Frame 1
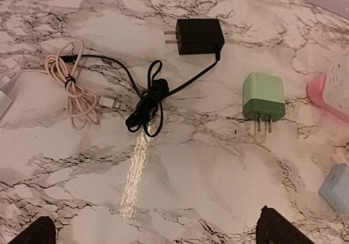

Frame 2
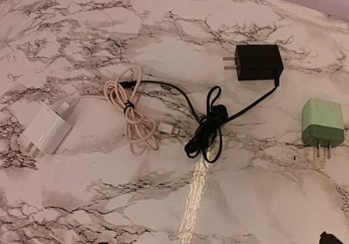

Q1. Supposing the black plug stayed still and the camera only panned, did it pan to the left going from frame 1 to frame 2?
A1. yes

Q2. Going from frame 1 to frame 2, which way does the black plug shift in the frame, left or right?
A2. right

